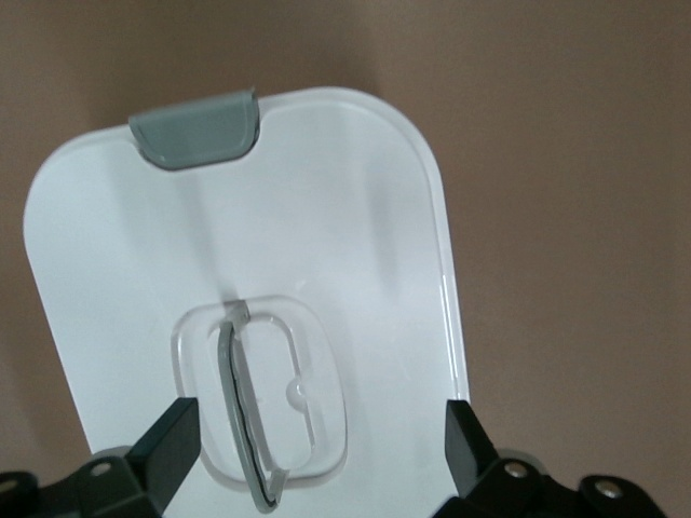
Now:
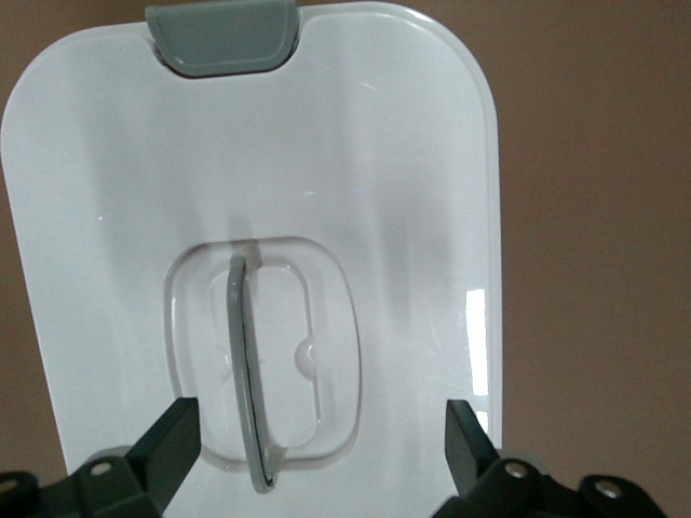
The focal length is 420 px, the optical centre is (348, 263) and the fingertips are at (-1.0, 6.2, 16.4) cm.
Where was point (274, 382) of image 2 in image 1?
[271, 416]
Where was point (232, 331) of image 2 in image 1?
[223, 374]
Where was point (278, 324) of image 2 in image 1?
[269, 367]
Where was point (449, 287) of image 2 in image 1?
[411, 328]
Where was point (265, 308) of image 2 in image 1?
[256, 355]
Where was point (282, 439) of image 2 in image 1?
[283, 463]
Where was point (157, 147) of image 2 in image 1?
[151, 229]
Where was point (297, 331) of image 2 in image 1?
[286, 373]
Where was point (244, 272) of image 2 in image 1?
[233, 326]
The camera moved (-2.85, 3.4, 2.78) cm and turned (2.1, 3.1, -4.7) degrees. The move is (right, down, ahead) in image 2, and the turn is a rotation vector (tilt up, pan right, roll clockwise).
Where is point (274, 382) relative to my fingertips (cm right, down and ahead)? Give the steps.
Match in image 1: (271, 416)
Lens distortion: small
Corrected for the turn = (271, 416) rotated by (-2.1, -3.1, 4.7) degrees = (233, 428)
Parallax in y = 428 - 382 = 46 px
Pixels from centre = 428 - 263 = 165 px
Depth = (focal length × move down - pixels from centre × move ahead) / parallax = (420 × 3.4 - 165 × 2.78) / 46 = (1428 - 458.7) / 46 = 969.3 / 46 = 21.1 cm
Right of the camera = (x - centre x) × depth / focal length = (274 - 348) × 21.1 / 420 = -3.7 cm
Down from the camera = (y - centre y) × depth / focal length = (382 - 263) × 21.1 / 420 = 6.0 cm
Offset = (right, down, depth) - fingertips = (-3.7, 6.0, 21.1) - (-1.0, 6.2, 16.4) = (-2.7, -0.2, 4.7) cm
If I closed now, would that point be between the fingertips? no
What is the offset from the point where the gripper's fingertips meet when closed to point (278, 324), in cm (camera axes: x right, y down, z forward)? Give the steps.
Match in image 1: (269, 367)
Lens distortion: small
Corrected for the turn = (269, 367) rotated by (-2.1, -3.1, 4.7) degrees = (235, 377)
Parallax in y = 377 - 324 = 53 px
Pixels from centre = 377 - 263 = 114 px
Depth = (focal length × move down - pixels from centre × move ahead) / parallax = (420 × 3.4 - 114 × 2.78) / 53 = (1428 - 316.92) / 53 = 1111.08 / 53 = 21.0 cm
Right of the camera = (x - centre x) × depth / focal length = (278 - 348) × 21.0 / 420 = -3.5 cm
Down from the camera = (y - centre y) × depth / focal length = (324 - 263) × 21.0 / 420 = 3.0 cm
Offset = (right, down, depth) - fingertips = (-3.5, 3.0, 21.0) - (-1.0, 6.2, 16.4) = (-2.5, -3.2, 4.6) cm
If I closed now, would that point be between the fingertips? no
